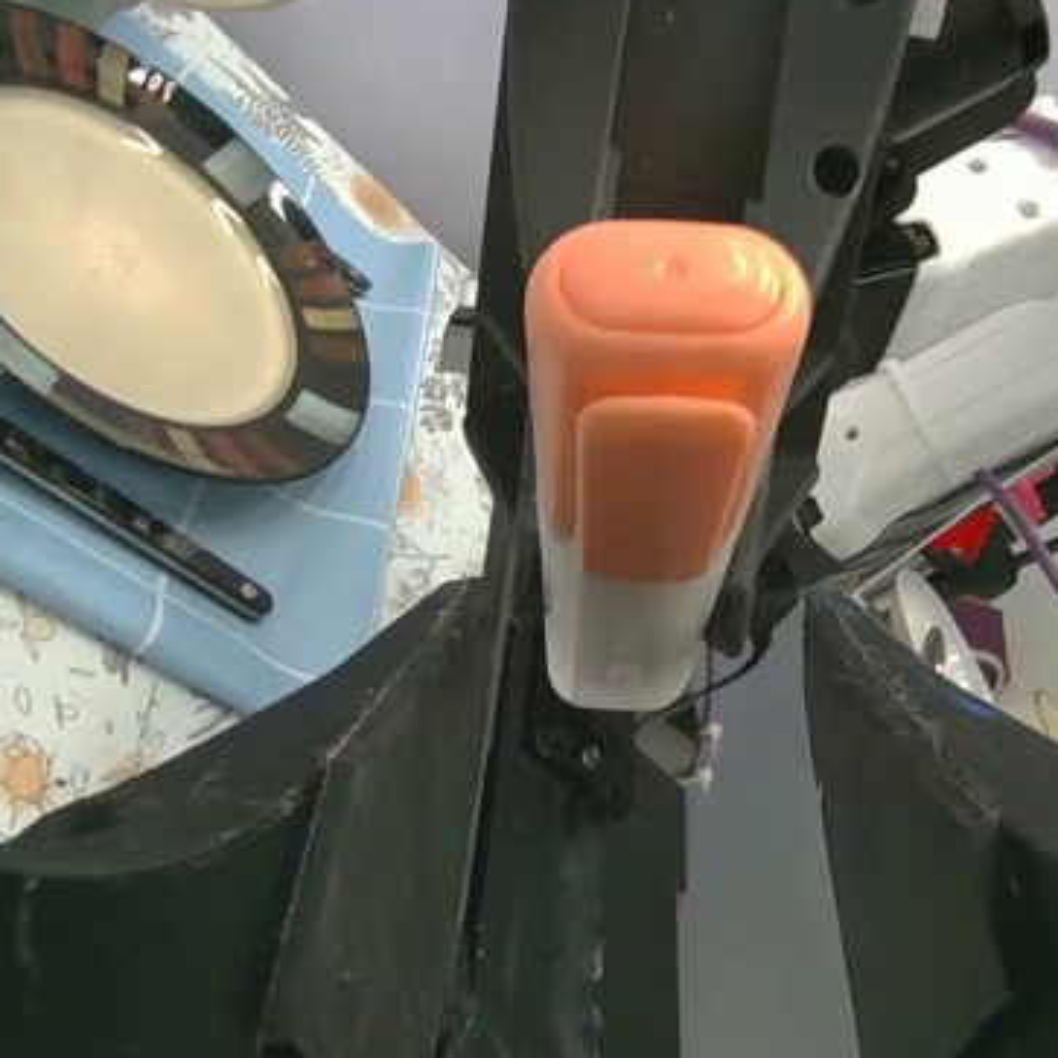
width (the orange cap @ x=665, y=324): 2.2 centimetres.
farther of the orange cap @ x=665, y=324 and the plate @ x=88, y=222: The plate.
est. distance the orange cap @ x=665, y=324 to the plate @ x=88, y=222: 42.6 centimetres.
